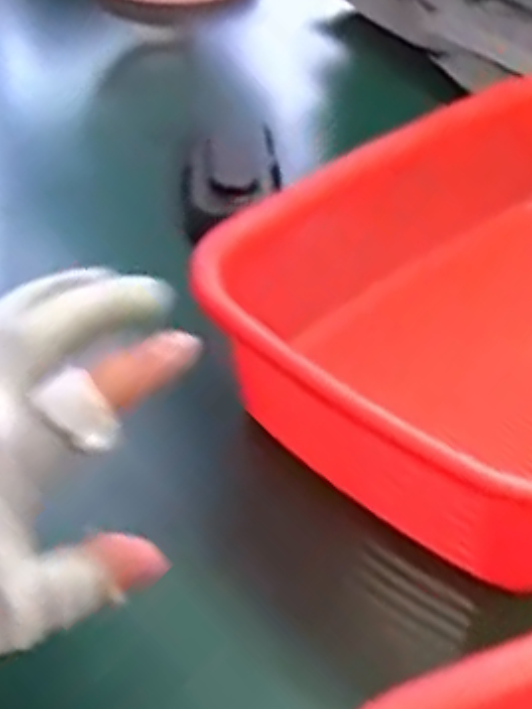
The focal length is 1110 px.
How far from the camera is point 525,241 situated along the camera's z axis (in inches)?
20.50

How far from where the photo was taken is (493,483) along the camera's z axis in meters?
0.385

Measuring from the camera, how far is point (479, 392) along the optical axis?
1.681 feet

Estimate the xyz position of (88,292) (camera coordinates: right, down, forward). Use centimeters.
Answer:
(-5.8, -2.0, 36.7)

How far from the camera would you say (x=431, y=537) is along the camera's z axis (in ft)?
1.339

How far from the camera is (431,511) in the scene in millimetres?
406

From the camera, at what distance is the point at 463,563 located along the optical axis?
0.403 metres

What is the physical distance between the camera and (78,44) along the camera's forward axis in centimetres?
112.0

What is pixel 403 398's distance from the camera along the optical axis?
1.698 ft

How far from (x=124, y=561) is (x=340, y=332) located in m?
0.193

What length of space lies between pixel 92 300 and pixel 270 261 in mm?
146

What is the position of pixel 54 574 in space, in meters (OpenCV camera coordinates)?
(-0.064, 0.067, 0.349)

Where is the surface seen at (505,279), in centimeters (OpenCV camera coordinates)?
(11.3, -3.6, 51.9)

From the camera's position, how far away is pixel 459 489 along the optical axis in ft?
1.307
